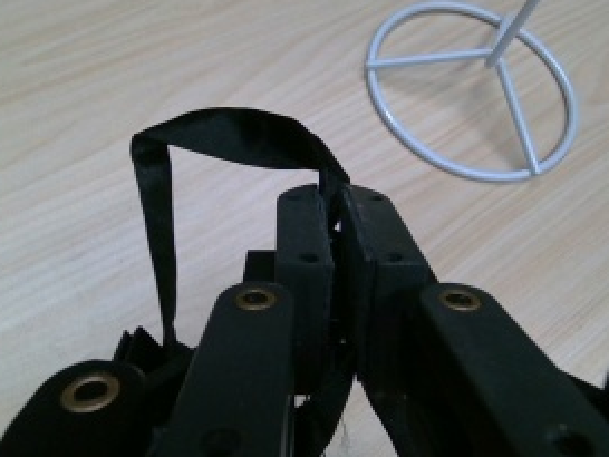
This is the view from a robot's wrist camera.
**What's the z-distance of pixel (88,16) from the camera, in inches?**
11.0 in.

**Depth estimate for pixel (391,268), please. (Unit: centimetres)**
8.2 cm.

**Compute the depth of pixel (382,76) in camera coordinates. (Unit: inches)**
11.6 in.

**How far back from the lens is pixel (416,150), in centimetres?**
27.5 cm.

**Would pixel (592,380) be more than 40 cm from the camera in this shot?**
No.

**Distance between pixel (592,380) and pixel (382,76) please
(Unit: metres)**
0.200 m.

